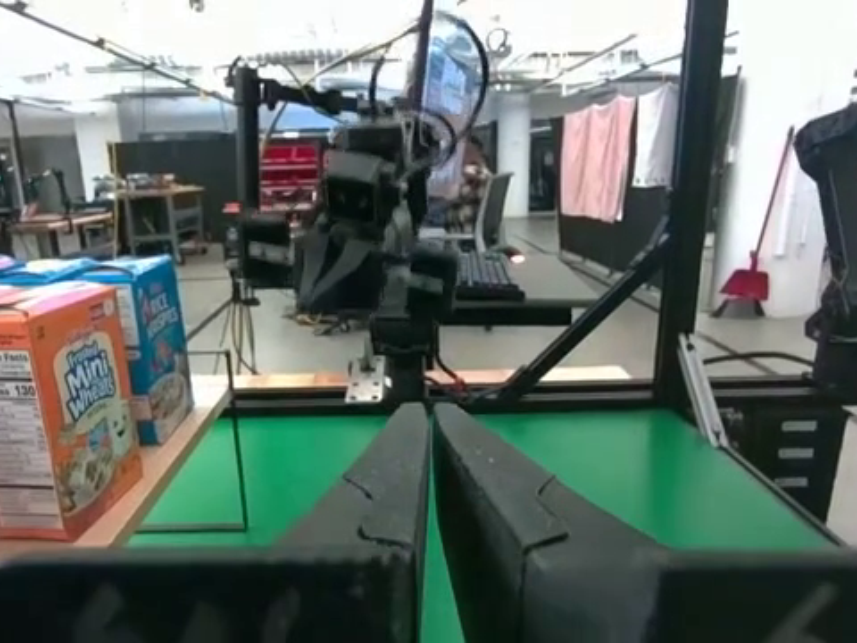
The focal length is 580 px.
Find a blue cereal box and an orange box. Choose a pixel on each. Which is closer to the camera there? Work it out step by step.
Blue cereal box: pixel (43, 270), depth ≈ 39.3 cm
Orange box: pixel (40, 345), depth ≈ 28.2 cm
Depths: 28.2 < 39.3
Closer to the camera: orange box
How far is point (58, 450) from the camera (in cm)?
29.7
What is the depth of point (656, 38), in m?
4.639
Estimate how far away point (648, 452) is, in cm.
67.1
